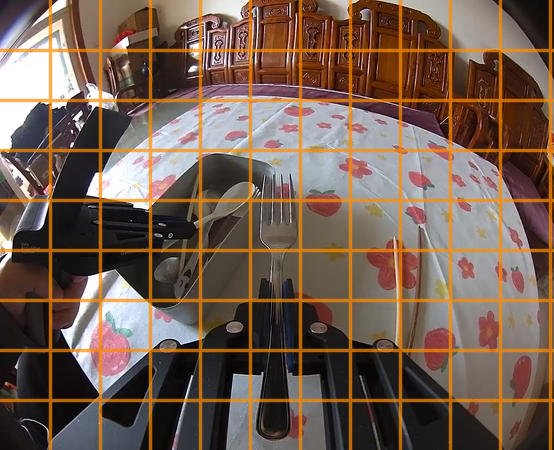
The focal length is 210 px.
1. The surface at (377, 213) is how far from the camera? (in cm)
Approximately 27.0 cm
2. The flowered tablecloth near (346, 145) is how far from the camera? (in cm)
Approximately 37.8 cm
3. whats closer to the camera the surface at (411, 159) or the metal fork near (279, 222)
The metal fork near (279, 222)
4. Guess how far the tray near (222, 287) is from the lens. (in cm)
Approximately 21.5 cm
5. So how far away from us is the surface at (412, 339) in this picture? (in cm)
Approximately 16.7 cm
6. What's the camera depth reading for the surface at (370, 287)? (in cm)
Approximately 20.9 cm
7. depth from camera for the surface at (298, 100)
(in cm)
Approximately 55.8 cm
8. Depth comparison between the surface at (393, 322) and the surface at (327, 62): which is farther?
The surface at (327, 62)
